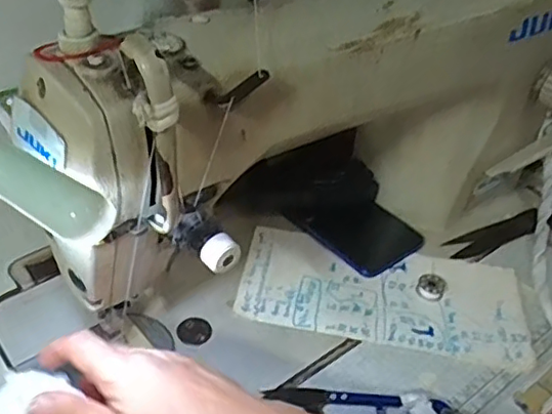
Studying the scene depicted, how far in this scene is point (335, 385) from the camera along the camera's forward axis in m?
0.42

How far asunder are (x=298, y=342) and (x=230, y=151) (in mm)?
181

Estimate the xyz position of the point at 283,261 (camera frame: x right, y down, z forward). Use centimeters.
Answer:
(0.6, 4.4, 50.1)

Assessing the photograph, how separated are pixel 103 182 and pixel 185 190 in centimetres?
4.8

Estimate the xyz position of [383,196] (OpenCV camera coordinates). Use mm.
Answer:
(95, -10, 550)

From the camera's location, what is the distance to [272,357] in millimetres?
434

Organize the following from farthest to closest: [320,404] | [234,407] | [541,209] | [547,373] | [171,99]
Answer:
[541,209]
[547,373]
[320,404]
[234,407]
[171,99]

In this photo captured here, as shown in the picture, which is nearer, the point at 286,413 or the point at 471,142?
the point at 286,413

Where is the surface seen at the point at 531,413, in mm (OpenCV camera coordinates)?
(169, 136, 423)

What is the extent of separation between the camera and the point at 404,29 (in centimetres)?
37.1

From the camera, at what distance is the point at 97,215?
0.776 feet

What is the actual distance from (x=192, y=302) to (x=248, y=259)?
62 millimetres

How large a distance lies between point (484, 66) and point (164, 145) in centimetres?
28.7

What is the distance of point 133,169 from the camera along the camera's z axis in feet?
0.94

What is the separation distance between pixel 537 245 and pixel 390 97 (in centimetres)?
24.5

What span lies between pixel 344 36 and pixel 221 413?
0.21 metres

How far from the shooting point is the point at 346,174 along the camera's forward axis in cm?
56.3

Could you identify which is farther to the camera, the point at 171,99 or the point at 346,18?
the point at 346,18

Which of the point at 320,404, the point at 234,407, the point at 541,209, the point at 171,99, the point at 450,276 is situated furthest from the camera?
the point at 541,209

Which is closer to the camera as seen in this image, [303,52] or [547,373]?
[303,52]

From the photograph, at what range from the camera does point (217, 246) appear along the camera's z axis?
32.7cm

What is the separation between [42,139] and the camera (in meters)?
0.29

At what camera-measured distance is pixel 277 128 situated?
13.27 inches
